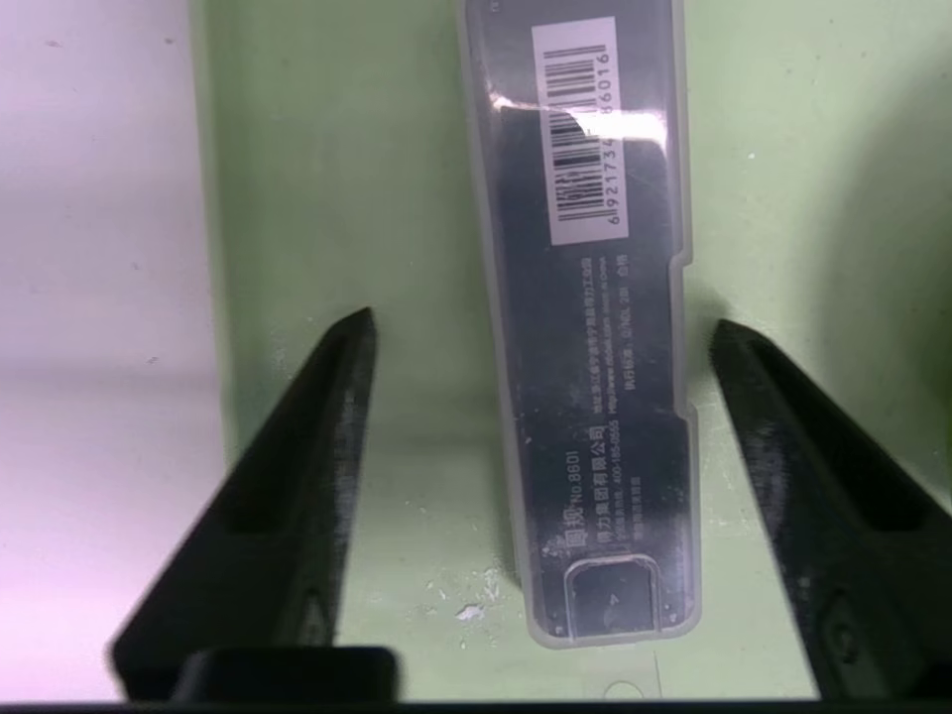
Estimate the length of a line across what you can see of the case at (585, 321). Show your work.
Real size ≈ 3.4 cm
Edges: (492, 325), (684, 318)
Size in pixels = √((684 − 492)² + (325 − 318)²) = 192 px
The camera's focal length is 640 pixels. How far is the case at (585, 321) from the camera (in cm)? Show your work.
Distance = focal length × real size / size in pixels = 640 × 3.4 / 192 = 11.3 cm
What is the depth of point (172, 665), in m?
0.061
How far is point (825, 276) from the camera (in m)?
0.125
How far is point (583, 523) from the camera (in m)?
0.124
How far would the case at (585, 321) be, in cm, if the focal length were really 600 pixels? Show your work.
Distance = focal length × real size / size in pixels = 600 × 3.4 / 192 = 10.6 cm
